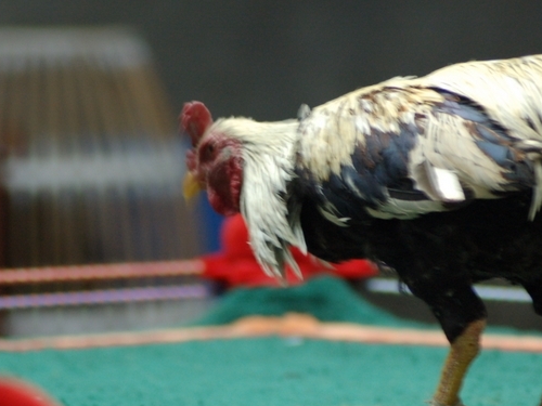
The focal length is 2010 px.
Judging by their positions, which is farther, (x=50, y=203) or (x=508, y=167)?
(x=50, y=203)

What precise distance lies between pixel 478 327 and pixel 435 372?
3397mm

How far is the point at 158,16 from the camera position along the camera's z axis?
573 inches

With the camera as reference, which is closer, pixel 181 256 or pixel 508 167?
pixel 508 167

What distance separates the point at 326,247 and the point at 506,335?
16.7ft

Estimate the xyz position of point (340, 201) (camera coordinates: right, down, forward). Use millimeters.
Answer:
(178, -3, 5108)

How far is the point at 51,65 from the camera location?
11974mm

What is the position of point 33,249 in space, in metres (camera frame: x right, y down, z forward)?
(-1.39, 0.27, 11.76)

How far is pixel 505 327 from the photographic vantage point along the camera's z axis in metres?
12.4

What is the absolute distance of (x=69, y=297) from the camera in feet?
36.6

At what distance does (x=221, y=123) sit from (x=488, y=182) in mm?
1429

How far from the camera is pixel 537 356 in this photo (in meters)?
9.23

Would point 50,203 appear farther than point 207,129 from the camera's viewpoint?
Yes

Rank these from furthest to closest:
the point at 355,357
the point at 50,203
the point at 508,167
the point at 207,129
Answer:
1. the point at 50,203
2. the point at 355,357
3. the point at 207,129
4. the point at 508,167

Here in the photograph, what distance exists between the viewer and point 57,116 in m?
12.0

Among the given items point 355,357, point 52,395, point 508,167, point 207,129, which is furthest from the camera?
point 355,357

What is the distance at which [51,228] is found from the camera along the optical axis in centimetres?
1167

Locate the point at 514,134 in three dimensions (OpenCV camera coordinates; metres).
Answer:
(0.59, -0.16, 4.84)

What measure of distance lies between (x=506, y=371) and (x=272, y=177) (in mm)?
3273

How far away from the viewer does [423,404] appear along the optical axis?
6.89 meters

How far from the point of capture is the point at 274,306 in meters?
10.8

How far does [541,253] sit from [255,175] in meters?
0.92

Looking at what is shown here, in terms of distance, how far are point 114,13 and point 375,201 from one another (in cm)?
977
